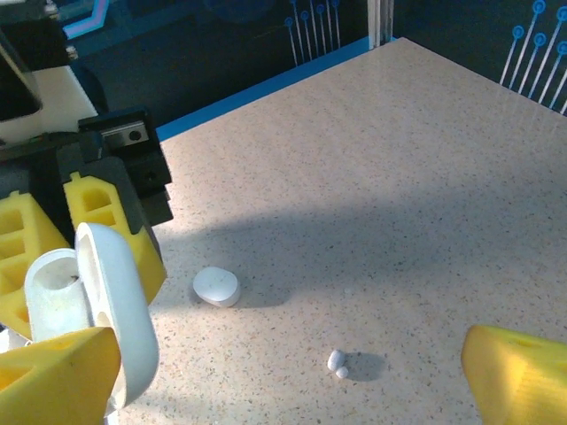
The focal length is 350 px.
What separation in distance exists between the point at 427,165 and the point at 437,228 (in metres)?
0.12

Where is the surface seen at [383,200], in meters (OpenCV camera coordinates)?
(0.135, -0.021, 0.475)

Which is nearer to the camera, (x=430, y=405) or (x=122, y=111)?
(x=122, y=111)

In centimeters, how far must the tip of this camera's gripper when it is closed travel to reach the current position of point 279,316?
31.5

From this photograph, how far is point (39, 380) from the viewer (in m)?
0.07

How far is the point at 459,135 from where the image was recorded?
20.66 inches

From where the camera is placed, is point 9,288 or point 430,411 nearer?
point 9,288

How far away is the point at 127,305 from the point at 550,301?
406mm

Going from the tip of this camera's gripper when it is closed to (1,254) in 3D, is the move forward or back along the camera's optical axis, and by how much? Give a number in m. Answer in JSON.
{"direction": "forward", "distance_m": 0.039}

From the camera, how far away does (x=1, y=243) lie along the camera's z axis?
0.13 meters

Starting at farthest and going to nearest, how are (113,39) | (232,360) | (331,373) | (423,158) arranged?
(113,39) → (423,158) → (232,360) → (331,373)

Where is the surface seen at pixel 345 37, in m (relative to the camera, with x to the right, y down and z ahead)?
(0.137, -0.405, 0.782)

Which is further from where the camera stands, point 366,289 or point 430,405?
point 366,289

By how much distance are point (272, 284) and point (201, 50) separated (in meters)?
0.50

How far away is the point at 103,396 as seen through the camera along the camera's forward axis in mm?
87

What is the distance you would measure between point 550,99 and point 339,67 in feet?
1.24

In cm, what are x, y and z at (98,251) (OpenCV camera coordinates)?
(-5.7, 1.1, 10.6)

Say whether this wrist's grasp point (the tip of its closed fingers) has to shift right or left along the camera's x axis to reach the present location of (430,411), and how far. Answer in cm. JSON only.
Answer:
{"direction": "right", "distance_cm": 13.0}

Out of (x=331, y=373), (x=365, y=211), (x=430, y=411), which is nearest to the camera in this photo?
(x=430, y=411)

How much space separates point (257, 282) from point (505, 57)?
1.743ft

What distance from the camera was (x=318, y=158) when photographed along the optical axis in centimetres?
55.4

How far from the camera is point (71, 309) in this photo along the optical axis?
0.11 meters

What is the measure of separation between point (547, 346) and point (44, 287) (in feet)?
0.47

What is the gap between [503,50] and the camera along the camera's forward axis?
1.814 ft

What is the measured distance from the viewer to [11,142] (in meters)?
0.16

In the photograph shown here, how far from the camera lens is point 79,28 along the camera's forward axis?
1.864ft

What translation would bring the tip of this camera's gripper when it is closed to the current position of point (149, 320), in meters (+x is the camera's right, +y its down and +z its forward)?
(-0.042, -0.003, 0.011)
